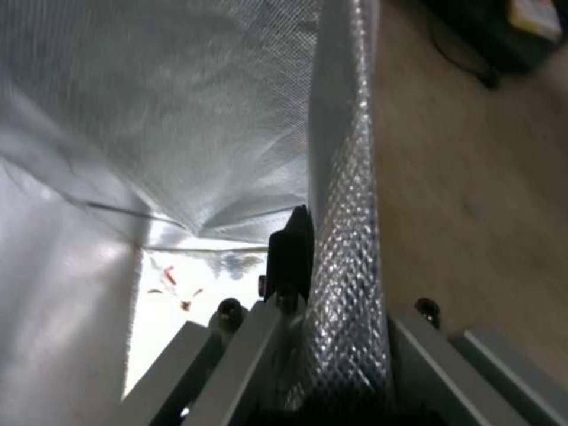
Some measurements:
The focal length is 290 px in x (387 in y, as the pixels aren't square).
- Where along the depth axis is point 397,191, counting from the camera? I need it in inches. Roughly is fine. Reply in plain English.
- Approximately 19 inches.
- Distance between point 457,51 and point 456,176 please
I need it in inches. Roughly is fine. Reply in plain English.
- They're about 12 inches apart.
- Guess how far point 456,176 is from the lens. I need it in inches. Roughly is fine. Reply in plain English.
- About 20 inches.
